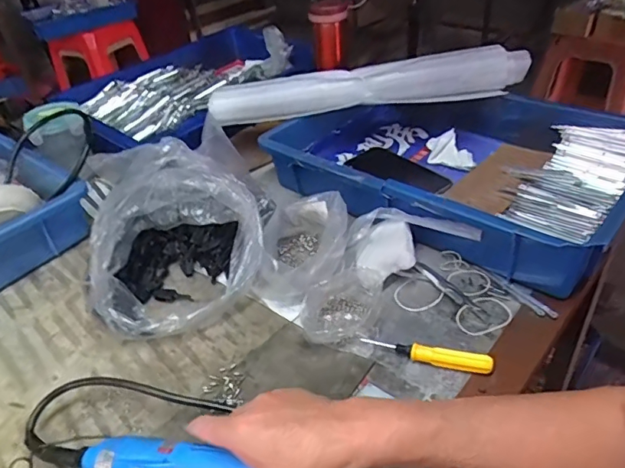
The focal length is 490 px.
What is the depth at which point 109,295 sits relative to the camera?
0.481m

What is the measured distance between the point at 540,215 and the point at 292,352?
31.3cm

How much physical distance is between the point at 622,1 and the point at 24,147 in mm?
1242

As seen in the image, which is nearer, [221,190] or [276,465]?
[276,465]

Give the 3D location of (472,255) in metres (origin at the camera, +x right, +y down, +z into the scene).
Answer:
(0.167, 0.022, 0.518)

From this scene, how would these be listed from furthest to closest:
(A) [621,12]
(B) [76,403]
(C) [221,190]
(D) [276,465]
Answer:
(A) [621,12], (C) [221,190], (B) [76,403], (D) [276,465]

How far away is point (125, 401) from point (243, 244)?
0.188 m

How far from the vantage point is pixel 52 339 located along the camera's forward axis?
0.513m

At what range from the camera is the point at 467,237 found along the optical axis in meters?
0.500

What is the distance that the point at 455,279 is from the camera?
0.522 m

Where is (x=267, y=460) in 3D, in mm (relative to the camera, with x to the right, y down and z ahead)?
(-28, 140, 306)

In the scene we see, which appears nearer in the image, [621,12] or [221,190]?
[221,190]

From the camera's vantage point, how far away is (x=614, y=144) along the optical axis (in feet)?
1.886

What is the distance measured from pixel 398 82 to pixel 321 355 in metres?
0.369

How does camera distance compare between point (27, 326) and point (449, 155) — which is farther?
point (449, 155)

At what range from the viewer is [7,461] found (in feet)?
1.351

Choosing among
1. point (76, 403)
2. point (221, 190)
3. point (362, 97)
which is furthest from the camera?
point (362, 97)

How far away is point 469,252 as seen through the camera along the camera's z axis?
1.702 feet

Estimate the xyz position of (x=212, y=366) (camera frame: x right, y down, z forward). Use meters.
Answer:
(-0.094, 0.126, 0.468)

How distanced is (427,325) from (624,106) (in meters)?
1.361

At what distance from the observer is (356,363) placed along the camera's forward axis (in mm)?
451

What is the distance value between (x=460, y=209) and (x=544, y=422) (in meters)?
0.228

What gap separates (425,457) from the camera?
11.84 inches
